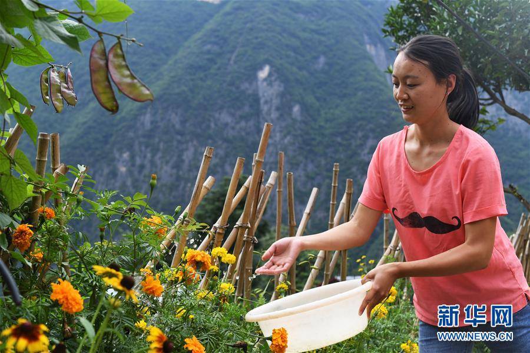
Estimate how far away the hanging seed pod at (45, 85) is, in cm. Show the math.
Edges: (48, 66), (46, 104)
Actual size ≈ 7.3 cm
Size in pixels = √((48 - 46)² + (104 - 66)²) = 38 px
Focal length ≈ 510 px
Distance from the camera = focal length × actual size / size in pixels = 510 × 7.3 / 38 = 98.0 cm
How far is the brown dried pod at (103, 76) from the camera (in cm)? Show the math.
Edges: (97, 40), (113, 114)
Actual size ≈ 9.8 cm
Size in pixels = √((113 - 97)² + (114 - 40)²) = 76 px
Distance from the camera = focal length × actual size / size in pixels = 510 × 9.8 / 76 = 65.8 cm
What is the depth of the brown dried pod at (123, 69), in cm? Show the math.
Edges: (110, 47), (144, 102)
Actual size ≈ 8.3 cm
Size in pixels = √((144 - 110)² + (102 - 47)²) = 65 px
Distance from the camera = focal length × actual size / size in pixels = 510 × 8.3 / 65 = 65.1 cm
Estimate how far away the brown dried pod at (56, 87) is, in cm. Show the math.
Edges: (51, 67), (59, 112)
Actual size ≈ 8.3 cm
Size in pixels = √((59 - 51)² + (112 - 67)²) = 46 px
Distance from the camera = focal length × actual size / size in pixels = 510 × 8.3 / 46 = 92.0 cm
